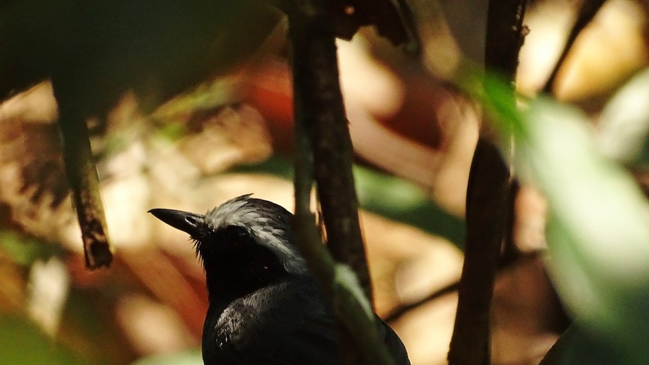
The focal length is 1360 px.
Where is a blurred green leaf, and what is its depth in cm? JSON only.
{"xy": [385, 199], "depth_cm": 40.0}
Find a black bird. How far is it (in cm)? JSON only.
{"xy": [273, 341], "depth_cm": 33.3}
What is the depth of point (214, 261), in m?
0.369
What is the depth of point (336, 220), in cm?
24.7
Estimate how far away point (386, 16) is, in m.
0.252
